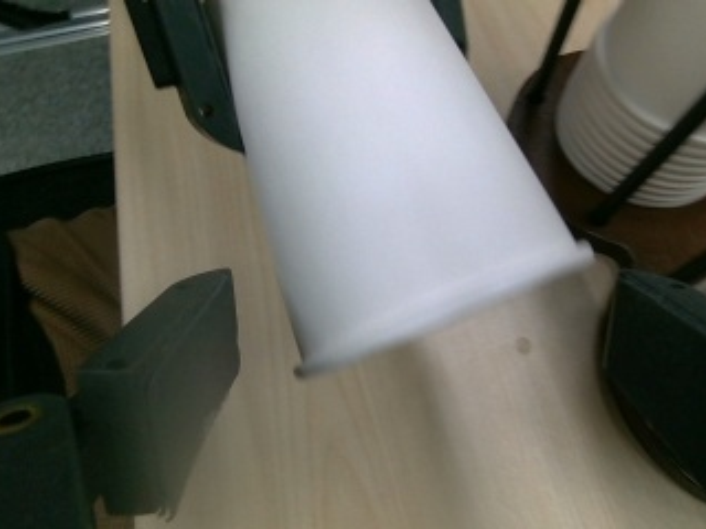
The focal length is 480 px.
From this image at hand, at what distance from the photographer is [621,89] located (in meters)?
0.160

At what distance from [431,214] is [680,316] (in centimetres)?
4.3

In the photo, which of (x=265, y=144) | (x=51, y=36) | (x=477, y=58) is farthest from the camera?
(x=51, y=36)

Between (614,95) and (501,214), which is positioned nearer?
(501,214)

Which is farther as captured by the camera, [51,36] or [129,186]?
[51,36]

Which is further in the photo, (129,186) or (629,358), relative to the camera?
(129,186)

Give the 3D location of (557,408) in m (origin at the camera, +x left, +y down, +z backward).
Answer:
(-0.076, 0.054, -0.173)

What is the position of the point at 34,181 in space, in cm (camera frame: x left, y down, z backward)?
(25.3, -6.6, -39.5)

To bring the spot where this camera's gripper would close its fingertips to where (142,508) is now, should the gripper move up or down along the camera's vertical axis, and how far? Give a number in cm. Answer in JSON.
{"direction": "down", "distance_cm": 2.3}

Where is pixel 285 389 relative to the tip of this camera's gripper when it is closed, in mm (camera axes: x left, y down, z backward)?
(40, 40, -69)

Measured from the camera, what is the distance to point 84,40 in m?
1.080

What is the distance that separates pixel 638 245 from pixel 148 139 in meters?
0.218

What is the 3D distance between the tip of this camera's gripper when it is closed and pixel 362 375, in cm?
7.9

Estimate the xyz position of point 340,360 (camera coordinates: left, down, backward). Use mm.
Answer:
(2, 16, -82)

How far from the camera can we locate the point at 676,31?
13.6 cm

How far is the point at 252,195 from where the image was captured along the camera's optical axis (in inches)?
8.39

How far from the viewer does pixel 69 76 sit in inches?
41.04

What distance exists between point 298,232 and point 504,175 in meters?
0.040

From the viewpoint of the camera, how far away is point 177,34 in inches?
3.99

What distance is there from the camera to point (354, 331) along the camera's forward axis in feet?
0.266

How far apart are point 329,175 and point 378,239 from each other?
16mm

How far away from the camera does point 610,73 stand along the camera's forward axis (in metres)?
0.162

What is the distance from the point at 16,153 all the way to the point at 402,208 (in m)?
1.134

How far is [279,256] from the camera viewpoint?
98 mm

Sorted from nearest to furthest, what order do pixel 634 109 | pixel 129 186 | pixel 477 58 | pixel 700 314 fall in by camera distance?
1. pixel 700 314
2. pixel 634 109
3. pixel 129 186
4. pixel 477 58

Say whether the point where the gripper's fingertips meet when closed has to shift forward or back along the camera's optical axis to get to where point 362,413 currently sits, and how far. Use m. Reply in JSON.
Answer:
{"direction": "forward", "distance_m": 0.064}
